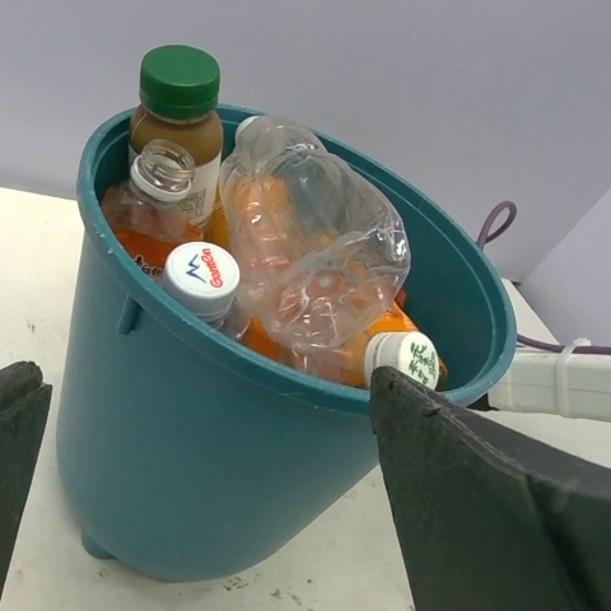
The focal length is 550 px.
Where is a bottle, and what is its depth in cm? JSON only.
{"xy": [176, 115], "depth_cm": 27.0}
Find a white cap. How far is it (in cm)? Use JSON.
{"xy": [404, 350], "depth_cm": 22.4}
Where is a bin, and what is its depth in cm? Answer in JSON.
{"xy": [217, 444], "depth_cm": 24.7}
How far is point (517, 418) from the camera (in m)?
0.69
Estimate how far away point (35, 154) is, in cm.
65.6
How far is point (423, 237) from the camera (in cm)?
37.1
